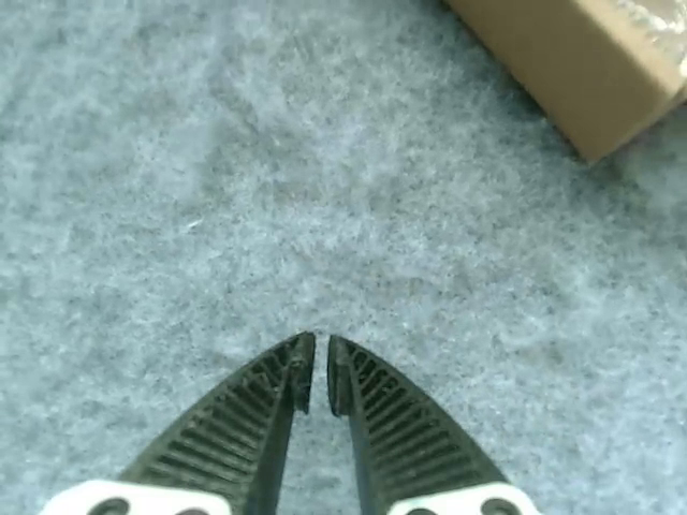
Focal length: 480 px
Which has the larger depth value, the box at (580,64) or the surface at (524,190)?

The surface at (524,190) is farther.

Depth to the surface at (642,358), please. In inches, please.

Depth: 5.1 inches.

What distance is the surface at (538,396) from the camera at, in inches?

5.1 inches.

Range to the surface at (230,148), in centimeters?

Maybe 14.4 centimeters.

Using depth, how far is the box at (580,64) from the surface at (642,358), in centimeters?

Around 7.7 centimeters.

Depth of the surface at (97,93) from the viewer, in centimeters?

It's roughly 15.0 centimeters from the lens.

